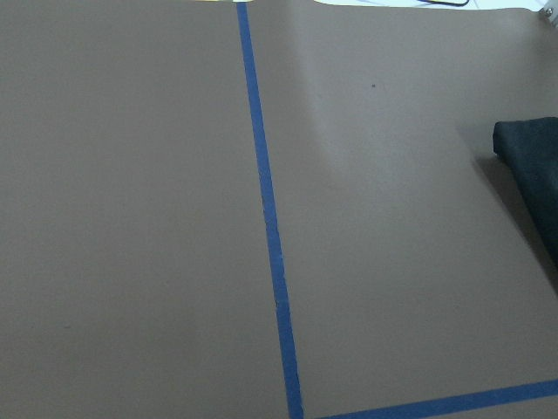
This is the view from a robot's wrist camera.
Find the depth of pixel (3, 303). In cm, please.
About 26.8 centimetres
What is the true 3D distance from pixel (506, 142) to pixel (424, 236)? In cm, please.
About 14.0 centimetres
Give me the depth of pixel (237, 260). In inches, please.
About 11.9 inches
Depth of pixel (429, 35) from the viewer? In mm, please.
About 446 millimetres
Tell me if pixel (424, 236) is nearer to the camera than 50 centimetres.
Yes
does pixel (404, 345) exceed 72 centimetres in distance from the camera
No
